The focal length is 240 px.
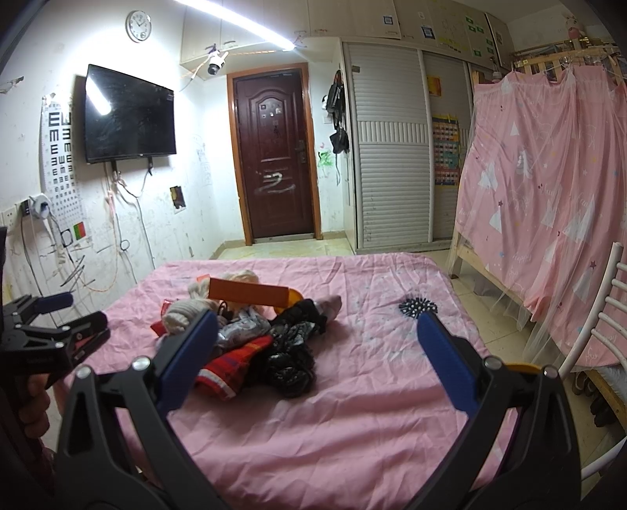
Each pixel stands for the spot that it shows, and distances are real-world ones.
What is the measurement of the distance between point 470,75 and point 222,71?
266.0cm

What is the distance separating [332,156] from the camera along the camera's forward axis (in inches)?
98.04

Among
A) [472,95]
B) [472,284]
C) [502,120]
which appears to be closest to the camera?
[502,120]

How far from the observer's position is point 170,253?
1.604 metres

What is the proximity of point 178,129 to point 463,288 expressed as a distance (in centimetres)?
268.9

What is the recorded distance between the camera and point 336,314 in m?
0.276

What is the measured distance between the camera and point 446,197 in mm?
2125

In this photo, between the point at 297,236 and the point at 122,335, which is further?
the point at 297,236

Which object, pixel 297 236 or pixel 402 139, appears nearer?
pixel 402 139

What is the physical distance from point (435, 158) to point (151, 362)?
2.427 metres

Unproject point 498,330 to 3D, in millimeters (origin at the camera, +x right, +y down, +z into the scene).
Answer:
(1079, 497, 1076)

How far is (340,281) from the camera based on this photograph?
0.371m

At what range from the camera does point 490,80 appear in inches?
45.80

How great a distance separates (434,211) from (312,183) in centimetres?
132.9

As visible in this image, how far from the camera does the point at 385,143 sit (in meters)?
1.899

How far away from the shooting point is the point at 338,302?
0.898 feet

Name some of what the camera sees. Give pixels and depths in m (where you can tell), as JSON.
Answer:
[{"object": "long orange box", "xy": [249, 291], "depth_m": 0.254}, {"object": "black spiky hairbrush", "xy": [417, 305], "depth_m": 0.299}, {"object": "pink curtained bunk", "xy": [548, 197]}, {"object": "white chair", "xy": [592, 323]}]

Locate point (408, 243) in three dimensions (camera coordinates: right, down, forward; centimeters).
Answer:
(88.5, -4.0, 225.0)
